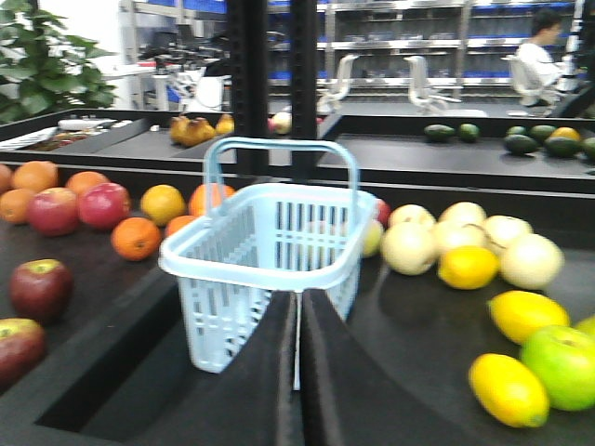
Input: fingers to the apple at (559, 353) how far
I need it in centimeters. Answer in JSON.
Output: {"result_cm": 42.9}
